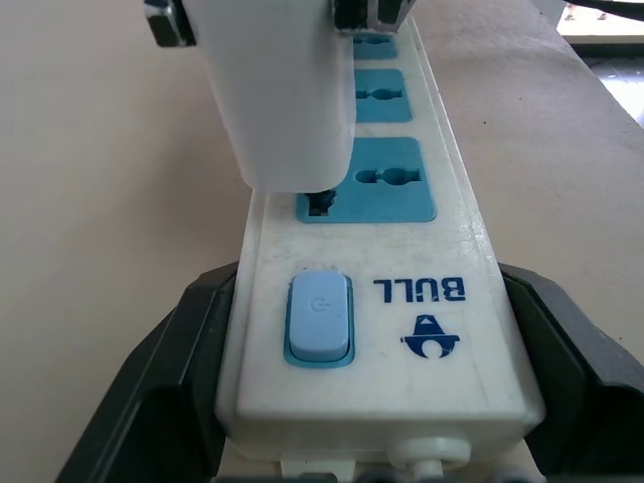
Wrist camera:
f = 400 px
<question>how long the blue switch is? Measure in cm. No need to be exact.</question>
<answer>It's 2 centimeters long.</answer>
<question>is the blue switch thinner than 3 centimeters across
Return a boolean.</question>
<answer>True</answer>
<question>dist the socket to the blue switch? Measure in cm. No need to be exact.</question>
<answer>They're about 4 centimeters apart.</answer>
